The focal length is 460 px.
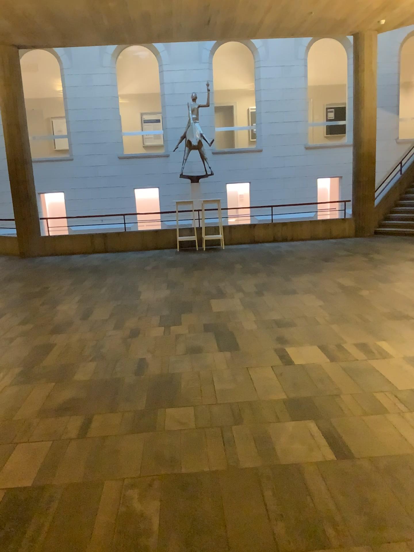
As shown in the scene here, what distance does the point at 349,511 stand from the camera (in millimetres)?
2139

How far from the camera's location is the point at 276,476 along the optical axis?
2.41m

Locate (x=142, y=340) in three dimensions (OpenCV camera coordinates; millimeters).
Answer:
(-645, 716, 4633)

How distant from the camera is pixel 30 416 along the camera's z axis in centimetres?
318

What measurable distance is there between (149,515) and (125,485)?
274 millimetres

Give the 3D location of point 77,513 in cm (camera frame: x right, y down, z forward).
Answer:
(-62, 118, 221)

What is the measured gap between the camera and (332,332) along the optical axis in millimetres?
4590

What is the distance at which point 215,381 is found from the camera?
11.9 ft

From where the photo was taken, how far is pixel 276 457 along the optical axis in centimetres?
258

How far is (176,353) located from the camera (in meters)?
4.25

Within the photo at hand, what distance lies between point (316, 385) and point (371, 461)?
0.95m

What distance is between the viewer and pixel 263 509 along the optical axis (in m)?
2.18

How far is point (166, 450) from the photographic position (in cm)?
270

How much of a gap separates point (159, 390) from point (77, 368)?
0.90m

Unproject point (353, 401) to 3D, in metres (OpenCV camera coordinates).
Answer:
(1.02, 0.91, 3.16)

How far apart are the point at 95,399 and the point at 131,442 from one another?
0.71 m
